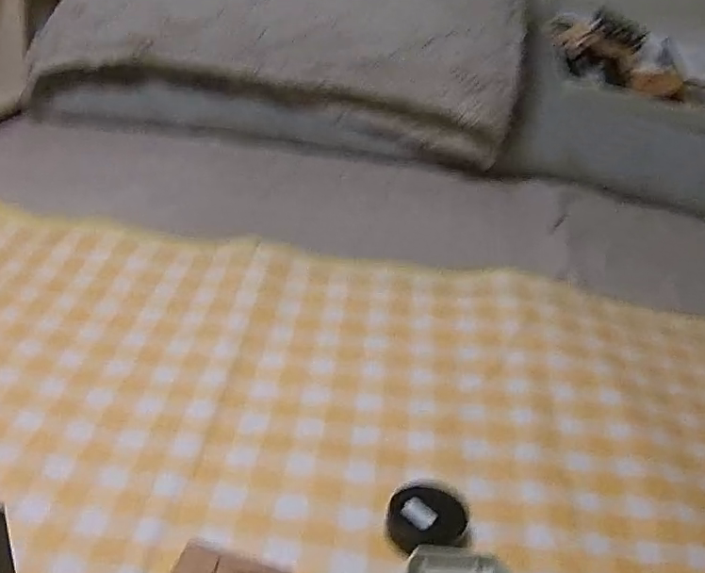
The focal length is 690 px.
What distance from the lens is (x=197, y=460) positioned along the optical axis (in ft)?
1.473

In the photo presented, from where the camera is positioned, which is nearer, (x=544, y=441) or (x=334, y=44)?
(x=544, y=441)

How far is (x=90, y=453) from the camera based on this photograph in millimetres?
441

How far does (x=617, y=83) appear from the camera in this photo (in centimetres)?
102.2

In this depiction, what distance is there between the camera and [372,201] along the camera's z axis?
87.8cm

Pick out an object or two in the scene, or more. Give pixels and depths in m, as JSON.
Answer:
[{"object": "yellow checked cloth", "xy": [341, 359], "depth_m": 0.572}]

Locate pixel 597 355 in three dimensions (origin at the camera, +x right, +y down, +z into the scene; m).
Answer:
(0.221, 0.055, 0.606)

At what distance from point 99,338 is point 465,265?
15.23 inches

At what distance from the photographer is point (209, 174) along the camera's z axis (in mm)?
893

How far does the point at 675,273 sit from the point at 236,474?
2.035 ft

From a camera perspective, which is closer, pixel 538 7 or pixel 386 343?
pixel 386 343

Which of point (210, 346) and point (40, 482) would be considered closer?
point (40, 482)

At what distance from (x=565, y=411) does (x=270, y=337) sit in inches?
9.83

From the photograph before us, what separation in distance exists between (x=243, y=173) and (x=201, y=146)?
10.8 centimetres

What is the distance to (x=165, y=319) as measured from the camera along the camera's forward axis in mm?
597

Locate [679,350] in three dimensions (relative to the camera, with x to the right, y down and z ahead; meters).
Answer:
(0.326, 0.049, 0.647)

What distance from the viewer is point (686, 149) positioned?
986mm

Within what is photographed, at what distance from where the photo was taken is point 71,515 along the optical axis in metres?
0.390
